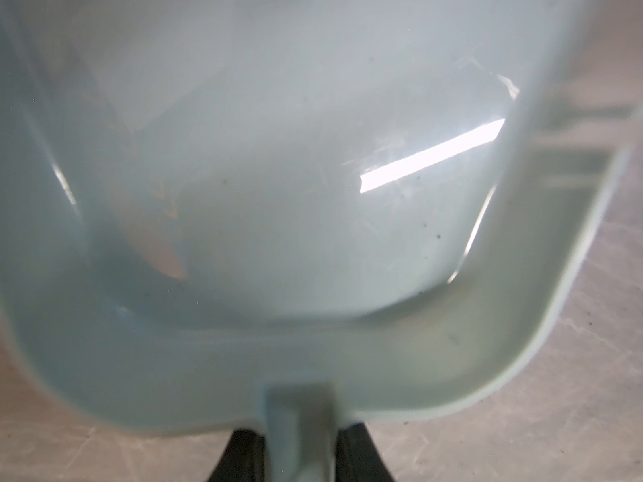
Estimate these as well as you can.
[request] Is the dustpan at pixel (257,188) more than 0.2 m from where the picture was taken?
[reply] No.
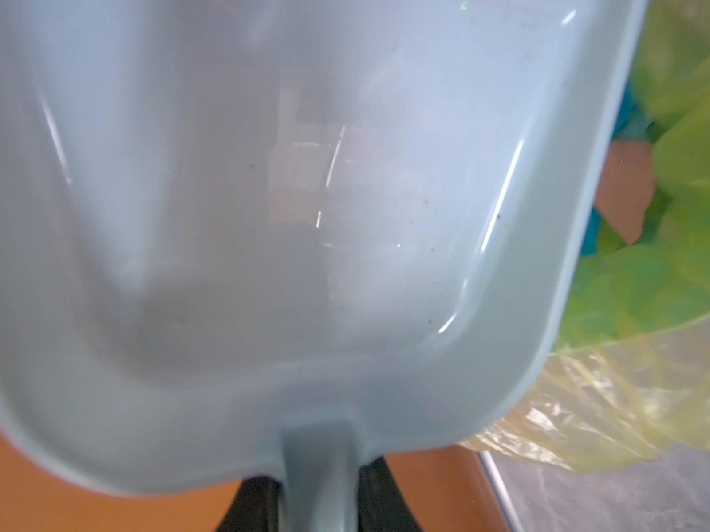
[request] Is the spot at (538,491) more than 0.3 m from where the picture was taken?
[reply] Yes.
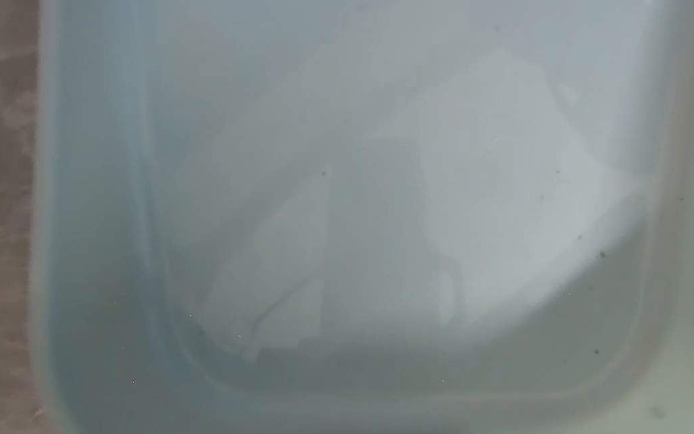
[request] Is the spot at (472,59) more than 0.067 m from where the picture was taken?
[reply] Yes.
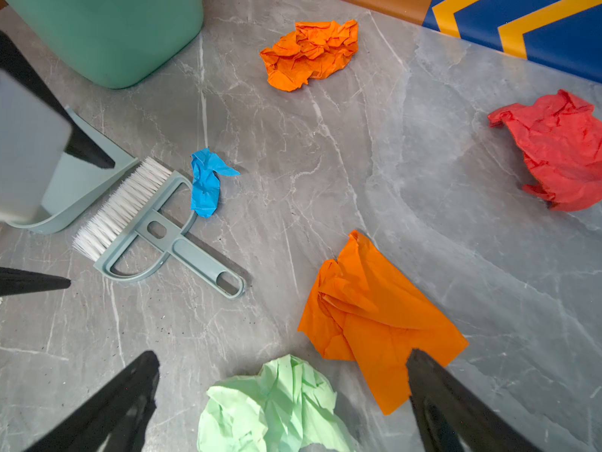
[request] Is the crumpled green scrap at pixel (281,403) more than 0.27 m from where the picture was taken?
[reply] No.
